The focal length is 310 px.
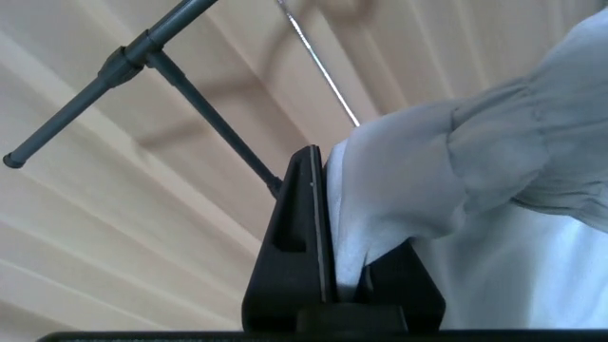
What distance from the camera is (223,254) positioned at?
0.943 m

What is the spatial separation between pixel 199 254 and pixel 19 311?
647 millimetres

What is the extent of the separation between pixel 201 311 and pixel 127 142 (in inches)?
29.44

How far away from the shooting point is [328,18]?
1.713 feet

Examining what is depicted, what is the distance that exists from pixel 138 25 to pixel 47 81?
8.02 inches

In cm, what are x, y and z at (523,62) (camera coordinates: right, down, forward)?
(44.9, -21.7, 62.6)

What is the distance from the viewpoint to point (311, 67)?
0.575m

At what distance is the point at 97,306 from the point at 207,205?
66.0 cm

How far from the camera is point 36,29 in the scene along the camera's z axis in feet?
1.656

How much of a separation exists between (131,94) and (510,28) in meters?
0.731

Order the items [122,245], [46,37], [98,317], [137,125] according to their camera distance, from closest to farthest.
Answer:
1. [46,37]
2. [137,125]
3. [122,245]
4. [98,317]

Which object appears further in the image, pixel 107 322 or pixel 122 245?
pixel 107 322

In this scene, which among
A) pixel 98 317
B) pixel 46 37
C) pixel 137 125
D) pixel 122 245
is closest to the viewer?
pixel 46 37

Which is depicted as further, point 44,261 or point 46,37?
point 44,261

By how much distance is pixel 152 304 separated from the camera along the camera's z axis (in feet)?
3.540

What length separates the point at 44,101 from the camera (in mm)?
583

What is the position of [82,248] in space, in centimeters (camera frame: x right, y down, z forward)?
(-60.9, 21.9, 86.2)

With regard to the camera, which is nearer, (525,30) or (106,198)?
(525,30)

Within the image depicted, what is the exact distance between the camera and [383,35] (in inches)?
23.28

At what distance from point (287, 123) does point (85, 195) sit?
509 millimetres

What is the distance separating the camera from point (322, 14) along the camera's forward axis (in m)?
0.503

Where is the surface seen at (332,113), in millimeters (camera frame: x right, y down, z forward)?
(65, -116, 642)

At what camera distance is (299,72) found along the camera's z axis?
1.935 feet
